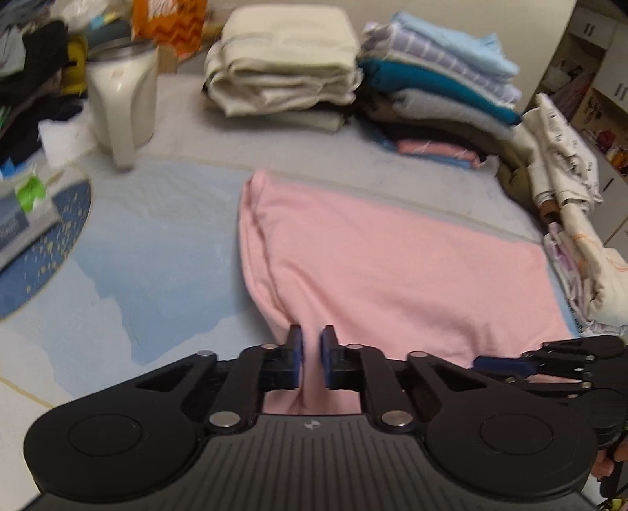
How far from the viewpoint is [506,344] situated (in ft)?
0.713

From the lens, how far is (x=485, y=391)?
64mm

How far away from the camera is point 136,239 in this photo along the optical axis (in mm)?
232

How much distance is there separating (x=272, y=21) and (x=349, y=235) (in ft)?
1.148

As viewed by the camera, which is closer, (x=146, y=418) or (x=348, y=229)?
(x=146, y=418)

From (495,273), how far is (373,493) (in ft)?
0.972

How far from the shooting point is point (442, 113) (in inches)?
14.92

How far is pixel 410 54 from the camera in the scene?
323 millimetres

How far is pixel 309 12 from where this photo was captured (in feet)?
1.171

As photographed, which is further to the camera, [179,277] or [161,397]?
[179,277]

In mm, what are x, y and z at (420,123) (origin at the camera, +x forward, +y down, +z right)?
(403, -217, 170)

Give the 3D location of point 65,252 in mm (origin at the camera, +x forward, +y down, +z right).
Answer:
(202, -9, -227)

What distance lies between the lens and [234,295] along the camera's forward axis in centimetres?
22.6

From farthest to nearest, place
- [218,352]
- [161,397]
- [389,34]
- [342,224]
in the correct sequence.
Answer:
1. [389,34]
2. [342,224]
3. [218,352]
4. [161,397]

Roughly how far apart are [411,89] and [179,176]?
33.7 cm

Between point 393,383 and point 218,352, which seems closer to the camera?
point 393,383

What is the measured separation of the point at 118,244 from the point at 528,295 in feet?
1.386

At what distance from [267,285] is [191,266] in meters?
0.083

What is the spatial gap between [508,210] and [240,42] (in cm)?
51.3

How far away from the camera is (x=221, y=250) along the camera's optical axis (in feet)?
0.816

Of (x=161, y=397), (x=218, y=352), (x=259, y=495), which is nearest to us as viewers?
(x=259, y=495)

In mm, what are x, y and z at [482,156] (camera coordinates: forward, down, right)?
(476, -205, 333)

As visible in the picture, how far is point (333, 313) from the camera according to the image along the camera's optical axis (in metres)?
0.185
